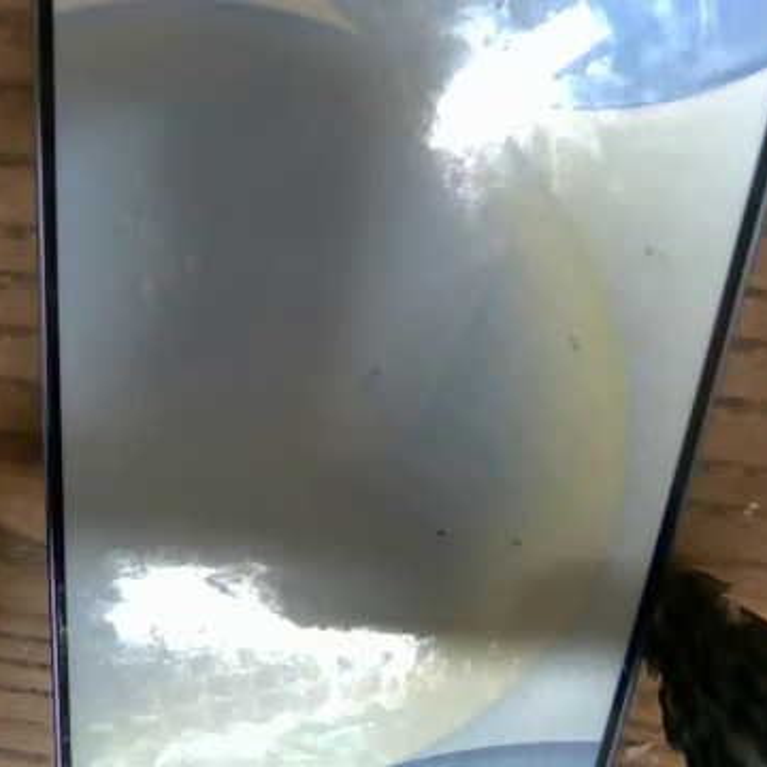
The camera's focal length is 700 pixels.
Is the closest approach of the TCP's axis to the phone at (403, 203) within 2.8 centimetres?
nope
